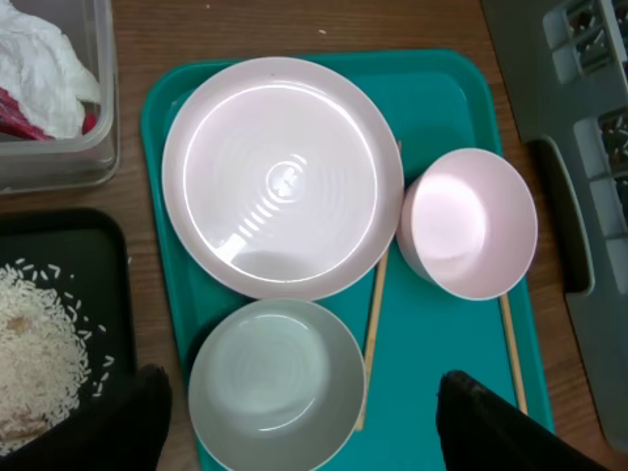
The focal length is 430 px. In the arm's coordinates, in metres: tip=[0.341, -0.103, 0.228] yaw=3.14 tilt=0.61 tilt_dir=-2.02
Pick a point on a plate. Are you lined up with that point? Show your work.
Plate: pixel (283, 172)
Going straight down, the gripper lands at: (213, 307)
Error right in the picture ≈ 0.051 m
Error up in the picture ≈ 0.105 m
Picture right, in the arm's axes = (cos(yaw), sin(yaw)) = (cos(3.14), sin(3.14)) = (-1.000, 0.002)
Picture up, in the arm's axes = (-sin(yaw), cos(yaw)) = (-0.002, -1.000)
Move = error right × picture right + error up × picture up = 0.051 × (-1.000, 0.002) + 0.105 × (-0.002, -1.000) = (-0.051, -0.105) m
Target = tip + move = (0.341, -0.103) + (-0.051, -0.105) = (0.290, -0.208) m
Distance to move = √((-0.051)² + (-0.105)²) = 0.117 m
Lined up (within 0.02 m)? 0.117 ≥ 0.02, so no
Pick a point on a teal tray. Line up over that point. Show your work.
Teal tray: pixel (440, 332)
Going straight down, the gripper lands at: (213, 307)
Error right in the picture ≈ 0.195 m
Error up in the picture ≈ -0.025 m
Picture right, in the arm's axes = (cos(yaw), sin(yaw)) = (cos(3.14), sin(3.14)) = (-1.000, 0.002)
Picture up, in the arm's axes = (-sin(yaw), cos(yaw)) = (-0.002, -1.000)
Move = error right × picture right + error up × picture up = 0.195 × (-1.000, 0.002) + (-0.025) × (-0.002, -1.000) = (-0.195, 0.025) m
Target = tip + move = (0.341, -0.103) + (-0.195, 0.025) = (0.146, -0.078) m
Distance to move = √((-0.195)² + 0.025²) = 0.197 m
Already lined up (within 0.02 m)? 0.197 ≥ 0.02, so no
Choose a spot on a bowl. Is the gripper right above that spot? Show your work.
Bowl: pixel (469, 215)
Going straight down, the gripper lands at: (213, 307)
Error right in the picture ≈ 0.221 m
Error up in the picture ≈ 0.078 m
Picture right, in the arm's axes = (cos(yaw), sin(yaw)) = (cos(3.14), sin(3.14)) = (-1.000, 0.002)
Picture up, in the arm's axes = (-sin(yaw), cos(yaw)) = (-0.002, -1.000)
Move = error right × picture right + error up × picture up = 0.221 × (-1.000, 0.002) + 0.078 × (-0.002, -1.000) = (-0.221, -0.078) m
Target = tip + move = (0.341, -0.103) + (-0.221, -0.078) = (0.120, -0.181) m
Distance to move = √((-0.221)² + (-0.078)²) = 0.234 m
Lined up (within 0.02 m)? 0.234 ≥ 0.02, so no
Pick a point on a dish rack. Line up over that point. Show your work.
Dish rack: pixel (611, 64)
Going straight down, the gripper lands at: (213, 307)
Error right in the picture ≈ 0.292 m
Error up in the picture ≈ 0.189 m
Picture right, in the arm's axes = (cos(yaw), sin(yaw)) = (cos(3.14), sin(3.14)) = (-1.000, 0.002)
Picture up, in the arm's axes = (-sin(yaw), cos(yaw)) = (-0.002, -1.000)
Move = error right × picture right + error up × picture up = 0.292 × (-1.000, 0.002) + 0.189 × (-0.002, -1.000) = (-0.292, -0.188) m
Target = tip + move = (0.341, -0.103) + (-0.292, -0.188) = (0.049, -0.291) m
Distance to move = √((-0.292)² + (-0.188)²) = 0.347 m
Already lined up (within 0.02 m)? 0.347 ≥ 0.02, so no
